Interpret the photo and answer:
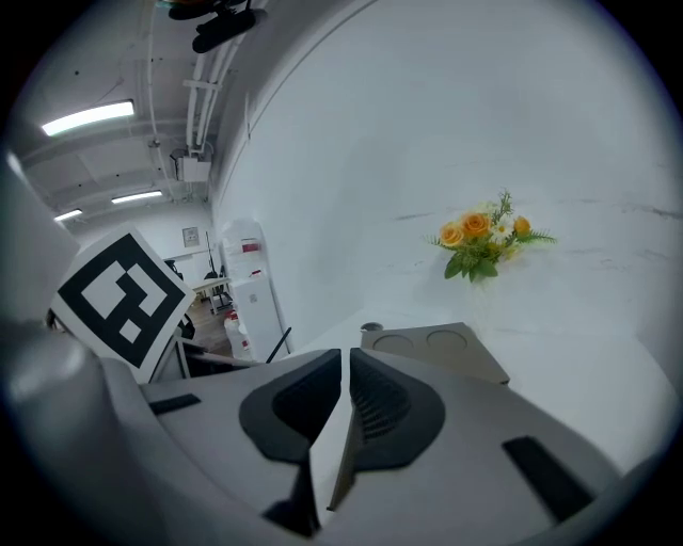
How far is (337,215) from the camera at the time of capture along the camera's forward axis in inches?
22.81

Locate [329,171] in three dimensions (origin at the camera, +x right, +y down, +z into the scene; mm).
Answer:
(-63, -384, 554)

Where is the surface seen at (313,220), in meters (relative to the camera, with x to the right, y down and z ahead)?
(-0.143, -0.227, 0.680)

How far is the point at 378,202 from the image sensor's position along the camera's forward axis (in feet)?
1.502

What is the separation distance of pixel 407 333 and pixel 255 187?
53.77 inches

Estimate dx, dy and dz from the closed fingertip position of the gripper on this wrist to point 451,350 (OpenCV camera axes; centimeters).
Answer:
(19.2, 8.4, 13.0)

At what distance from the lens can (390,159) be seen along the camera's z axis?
0.395 m

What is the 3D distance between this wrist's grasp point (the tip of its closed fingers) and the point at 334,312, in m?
0.633

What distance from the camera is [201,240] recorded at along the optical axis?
3.517 m

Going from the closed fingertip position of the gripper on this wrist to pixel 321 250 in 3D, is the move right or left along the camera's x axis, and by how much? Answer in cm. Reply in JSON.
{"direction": "left", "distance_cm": 9.6}

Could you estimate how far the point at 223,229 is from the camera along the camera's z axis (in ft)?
3.247

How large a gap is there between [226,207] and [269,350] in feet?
6.667

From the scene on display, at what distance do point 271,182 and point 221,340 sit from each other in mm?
2118

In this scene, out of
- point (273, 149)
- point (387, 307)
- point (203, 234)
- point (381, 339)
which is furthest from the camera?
point (203, 234)

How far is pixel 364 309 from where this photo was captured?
56.2cm

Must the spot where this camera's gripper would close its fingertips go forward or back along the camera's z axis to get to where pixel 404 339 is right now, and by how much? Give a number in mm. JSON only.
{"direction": "forward", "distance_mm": 191}

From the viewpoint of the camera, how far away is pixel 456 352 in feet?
0.753

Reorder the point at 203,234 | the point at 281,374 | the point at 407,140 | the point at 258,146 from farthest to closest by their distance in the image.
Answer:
the point at 203,234
the point at 258,146
the point at 407,140
the point at 281,374

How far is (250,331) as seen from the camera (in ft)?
3.560

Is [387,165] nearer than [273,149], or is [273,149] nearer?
[387,165]

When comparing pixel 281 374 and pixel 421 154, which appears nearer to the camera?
pixel 281 374

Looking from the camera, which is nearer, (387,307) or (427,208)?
(427,208)

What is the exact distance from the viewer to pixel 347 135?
461 mm

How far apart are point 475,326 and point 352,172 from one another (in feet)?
1.830

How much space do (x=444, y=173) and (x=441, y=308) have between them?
349 millimetres

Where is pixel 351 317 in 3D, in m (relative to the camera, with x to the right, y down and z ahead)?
(0.019, 0.151, 0.526)

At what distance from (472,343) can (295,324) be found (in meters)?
1.041
